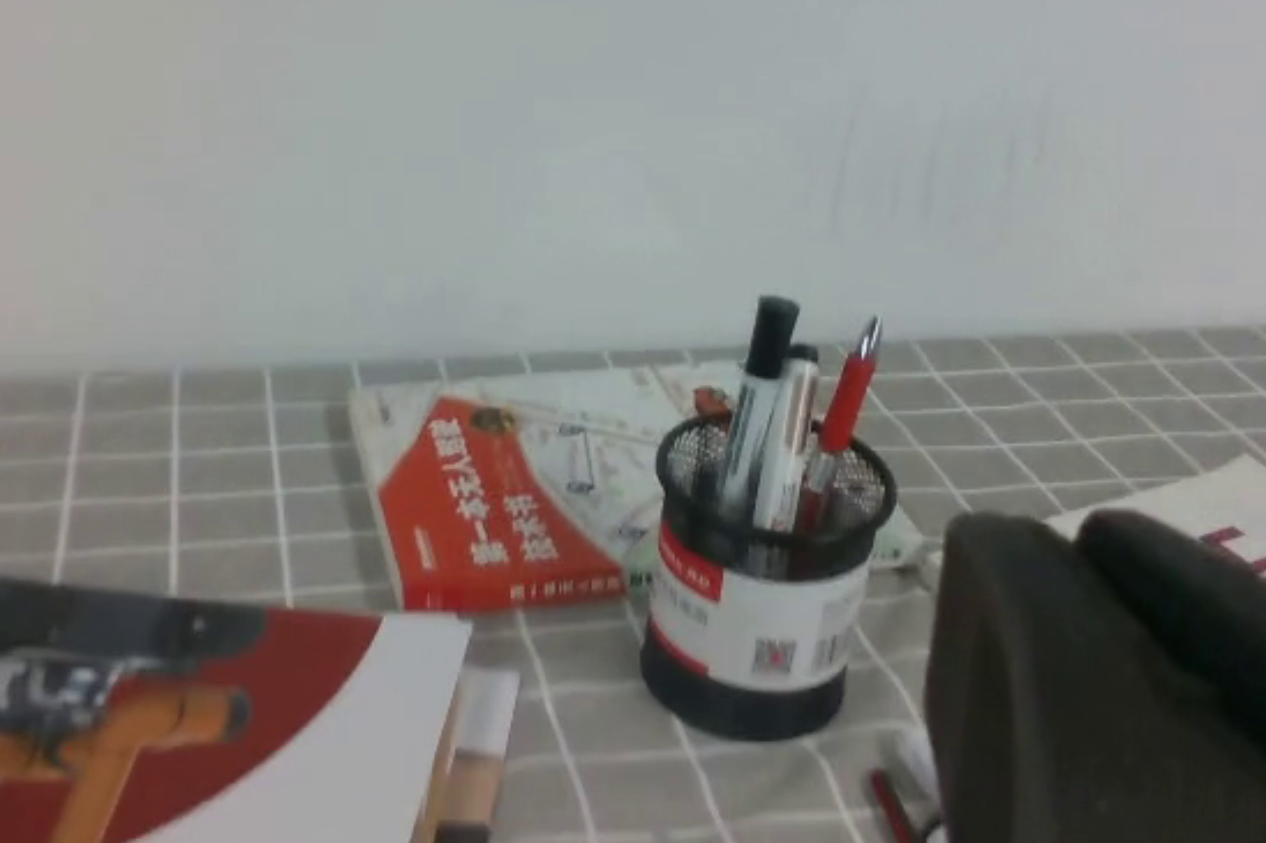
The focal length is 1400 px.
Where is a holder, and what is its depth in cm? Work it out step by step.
Position in the image: (754, 622)
Edges: (659, 565), (859, 602)
Size in pixels = √((859 - 659)² + (602 - 565)²) = 203 px
Real size ≈ 7.5 cm
Distance = focal length · real size / size in pixels = 1400 · 7.5 / 203 = 51.7 cm
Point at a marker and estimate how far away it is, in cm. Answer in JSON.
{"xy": [758, 379], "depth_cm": 54.5}
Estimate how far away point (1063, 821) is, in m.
0.067
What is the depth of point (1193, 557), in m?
0.103
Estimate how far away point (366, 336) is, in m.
0.794
